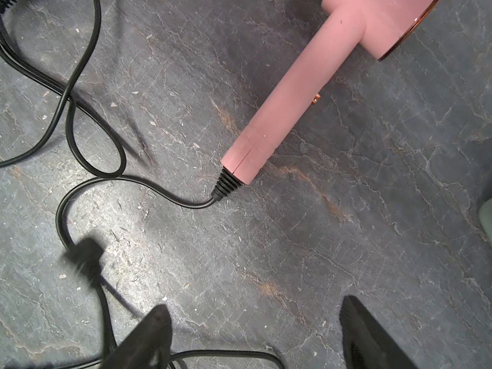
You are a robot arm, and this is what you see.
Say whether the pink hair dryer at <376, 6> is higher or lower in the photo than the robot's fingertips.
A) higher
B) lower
A
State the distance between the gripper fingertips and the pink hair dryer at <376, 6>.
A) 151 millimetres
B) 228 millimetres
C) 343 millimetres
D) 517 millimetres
B
